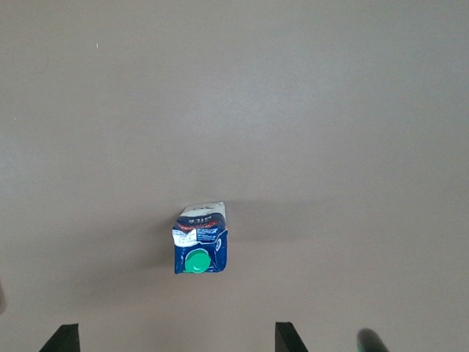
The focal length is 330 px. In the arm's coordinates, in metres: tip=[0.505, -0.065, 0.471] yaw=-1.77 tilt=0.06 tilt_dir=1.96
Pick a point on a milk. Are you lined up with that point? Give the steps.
Milk: at (200, 241)
Going straight down, the gripper lands at: (204, 201)
Error right in the picture ≈ 0.000 m
Error up in the picture ≈ -0.027 m
Picture right, in the arm's axes = (cos(yaw), sin(yaw)) = (cos(-1.77), sin(-1.77)) = (-0.198, -0.980)
Picture up, in the arm's axes = (-sin(yaw), cos(yaw)) = (0.980, -0.198)
Move = error right × picture right + error up × picture up = 0.000 × (-0.198, -0.980) + (-0.027) × (0.980, -0.198) = (-0.026, 0.005) m
New position = tip + move = (0.505, -0.065) + (-0.026, 0.005) = (0.479, -0.060) m
Length of the move = √((-0.026)² + 0.005²) = 0.026 m
Lined up (within 0.02 m)? 0.026 ≥ 0.02, so no
